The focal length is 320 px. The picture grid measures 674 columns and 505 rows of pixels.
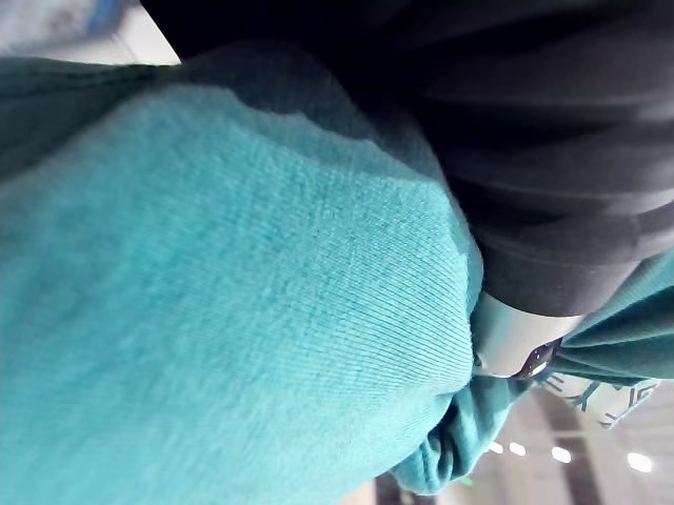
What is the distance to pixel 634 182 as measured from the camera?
1.95 inches

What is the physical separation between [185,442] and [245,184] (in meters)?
0.046

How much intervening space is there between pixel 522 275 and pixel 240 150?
6.2cm

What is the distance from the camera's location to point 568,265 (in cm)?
6.4

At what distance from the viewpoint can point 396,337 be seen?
2.44 inches

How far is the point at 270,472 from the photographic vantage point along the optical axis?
6.3cm

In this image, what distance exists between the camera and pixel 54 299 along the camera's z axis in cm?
5.0

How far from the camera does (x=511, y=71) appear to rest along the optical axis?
0.160 feet

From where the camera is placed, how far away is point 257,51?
0.051 m

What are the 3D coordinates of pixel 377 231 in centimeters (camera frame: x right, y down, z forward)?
(0.6, -0.5, 5.7)

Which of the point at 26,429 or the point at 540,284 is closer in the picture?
the point at 26,429

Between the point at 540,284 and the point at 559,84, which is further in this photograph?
the point at 540,284

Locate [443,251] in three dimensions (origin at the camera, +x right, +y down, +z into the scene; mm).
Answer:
(19, -2, 61)

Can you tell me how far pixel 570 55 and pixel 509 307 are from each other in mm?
52

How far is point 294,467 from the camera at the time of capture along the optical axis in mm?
65

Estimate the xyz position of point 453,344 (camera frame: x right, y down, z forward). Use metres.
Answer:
(0.023, 0.018, 0.068)

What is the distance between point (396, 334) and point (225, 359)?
0.031 m

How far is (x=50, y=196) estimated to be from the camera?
0.052 m

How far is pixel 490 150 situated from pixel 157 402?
2.84 inches

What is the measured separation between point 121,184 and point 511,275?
0.247ft
